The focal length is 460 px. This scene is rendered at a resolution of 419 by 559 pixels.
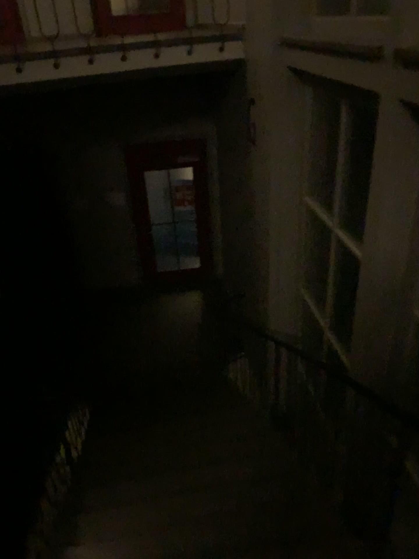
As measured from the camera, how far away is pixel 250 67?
12.4ft

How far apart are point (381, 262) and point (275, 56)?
5.86ft

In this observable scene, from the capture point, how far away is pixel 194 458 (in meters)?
3.35

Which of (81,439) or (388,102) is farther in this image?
(81,439)

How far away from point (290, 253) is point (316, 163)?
2.61ft

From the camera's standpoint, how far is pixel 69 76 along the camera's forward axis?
12.9 ft

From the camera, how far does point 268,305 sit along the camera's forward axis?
15.3 ft

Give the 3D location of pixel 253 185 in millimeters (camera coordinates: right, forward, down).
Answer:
(420, 4367, -827)

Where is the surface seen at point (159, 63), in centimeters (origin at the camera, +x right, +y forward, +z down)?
(-44, 410, -186)

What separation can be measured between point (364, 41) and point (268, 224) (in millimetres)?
2215

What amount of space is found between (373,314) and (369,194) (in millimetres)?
662

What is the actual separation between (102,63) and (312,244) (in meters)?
2.34

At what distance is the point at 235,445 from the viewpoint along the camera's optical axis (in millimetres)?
3488

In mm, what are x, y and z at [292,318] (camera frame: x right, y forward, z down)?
(781, 4316, 422)

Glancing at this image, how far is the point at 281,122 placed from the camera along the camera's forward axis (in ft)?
11.8

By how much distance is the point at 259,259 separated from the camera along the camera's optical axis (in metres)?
4.62

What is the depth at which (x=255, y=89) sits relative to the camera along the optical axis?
3818mm

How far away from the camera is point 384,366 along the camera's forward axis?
2494mm

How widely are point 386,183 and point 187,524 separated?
2022mm
